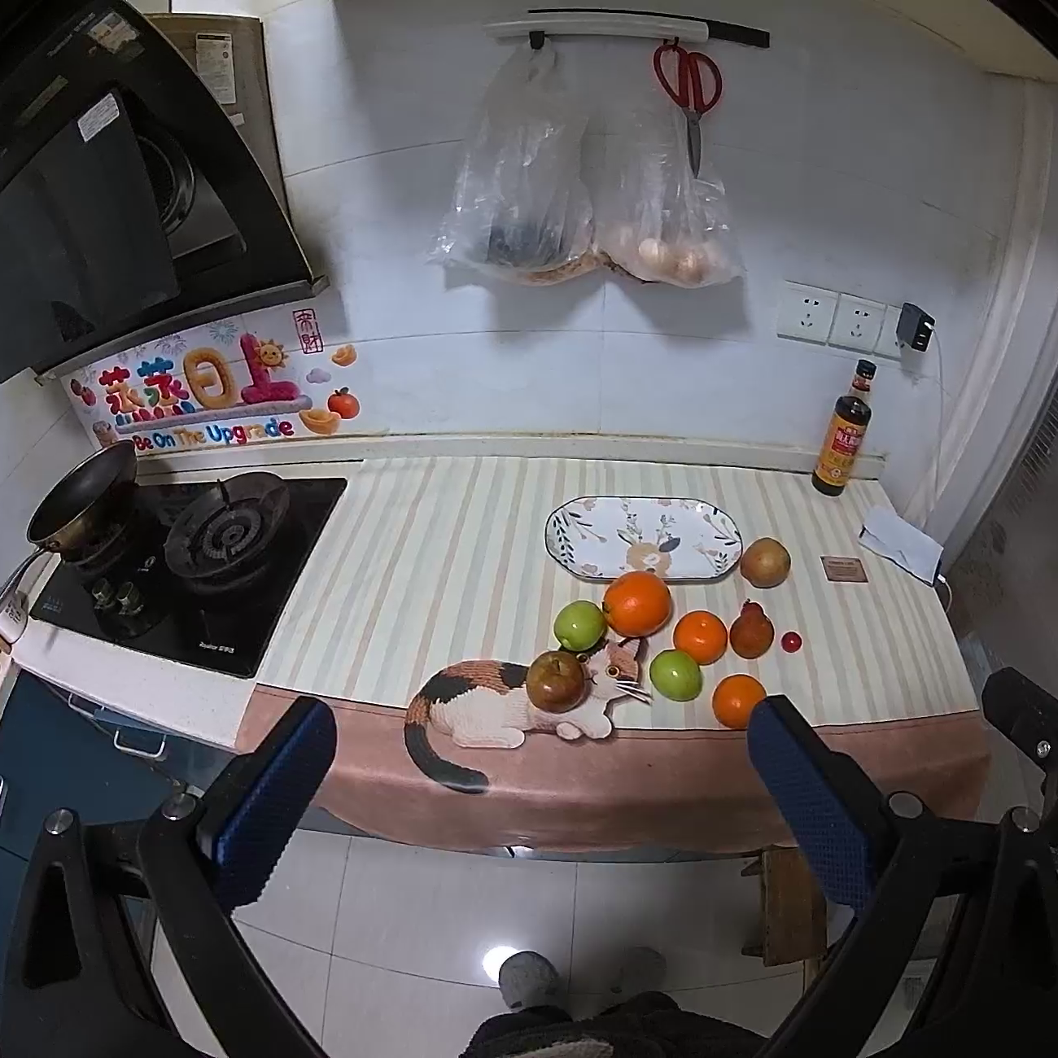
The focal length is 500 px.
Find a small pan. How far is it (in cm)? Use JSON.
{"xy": [114, 490], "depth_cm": 69.4}
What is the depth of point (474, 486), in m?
0.811
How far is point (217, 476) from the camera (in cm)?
89.0
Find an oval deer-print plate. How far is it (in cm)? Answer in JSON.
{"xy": [602, 538], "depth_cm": 71.1}
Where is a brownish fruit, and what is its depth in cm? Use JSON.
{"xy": [557, 677], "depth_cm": 51.2}
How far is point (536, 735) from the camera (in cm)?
52.3
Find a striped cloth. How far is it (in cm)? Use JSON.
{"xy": [430, 567], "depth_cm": 69.4}
